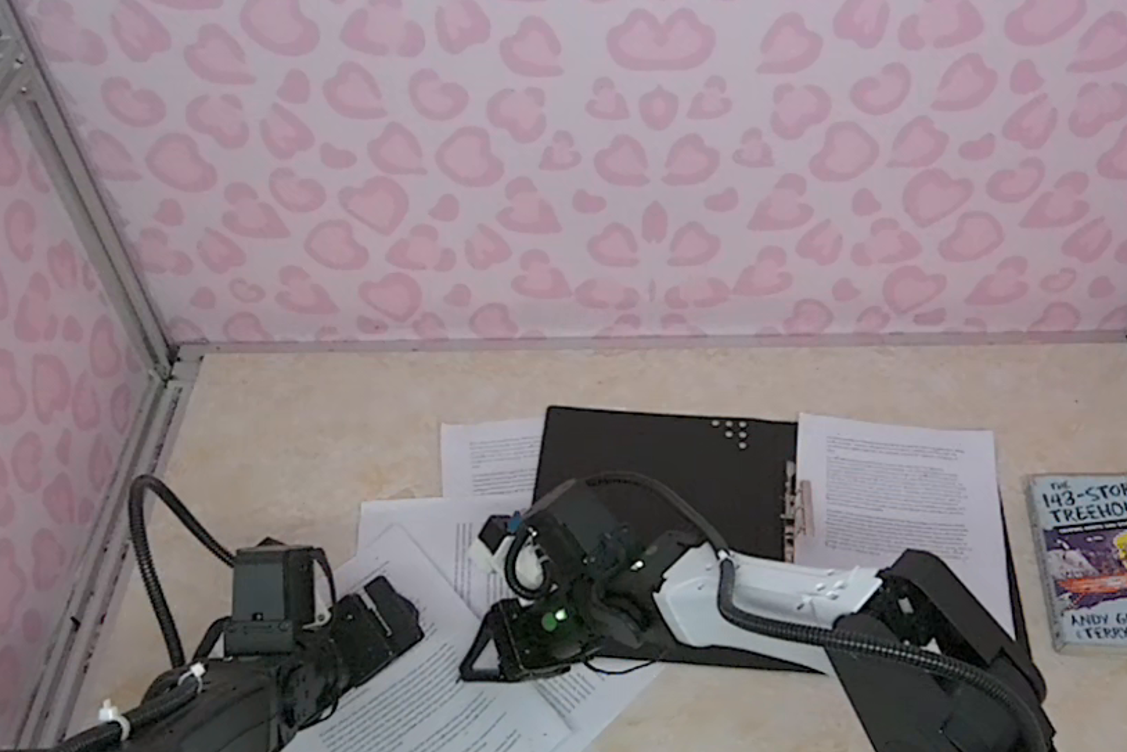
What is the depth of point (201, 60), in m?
0.993
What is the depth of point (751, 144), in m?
1.070
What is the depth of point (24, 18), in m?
0.945
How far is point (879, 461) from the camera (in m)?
1.125
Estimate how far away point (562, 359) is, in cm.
122.4
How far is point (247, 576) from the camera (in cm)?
74.5
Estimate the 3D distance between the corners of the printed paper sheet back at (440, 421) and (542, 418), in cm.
11.3
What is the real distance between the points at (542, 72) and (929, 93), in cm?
38.4
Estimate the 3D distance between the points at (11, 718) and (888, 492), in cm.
89.4
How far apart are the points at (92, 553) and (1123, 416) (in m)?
1.149
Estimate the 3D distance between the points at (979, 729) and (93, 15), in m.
0.949
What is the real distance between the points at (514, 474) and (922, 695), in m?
0.605
